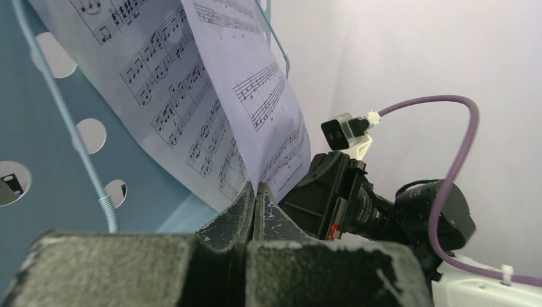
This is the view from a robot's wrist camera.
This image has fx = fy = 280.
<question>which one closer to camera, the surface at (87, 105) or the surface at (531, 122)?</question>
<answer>The surface at (87, 105) is closer to the camera.</answer>
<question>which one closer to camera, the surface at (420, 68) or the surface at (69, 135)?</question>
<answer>The surface at (69, 135) is closer to the camera.</answer>
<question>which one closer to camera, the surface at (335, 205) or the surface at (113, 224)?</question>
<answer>The surface at (113, 224) is closer to the camera.</answer>
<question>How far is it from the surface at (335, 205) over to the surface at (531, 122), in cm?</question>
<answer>The distance is about 38.8 centimeters.</answer>
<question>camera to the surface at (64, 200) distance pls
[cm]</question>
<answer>It's 13.6 centimeters away.</answer>
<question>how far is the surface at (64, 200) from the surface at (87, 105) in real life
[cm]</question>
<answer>4.9 centimeters or so.</answer>
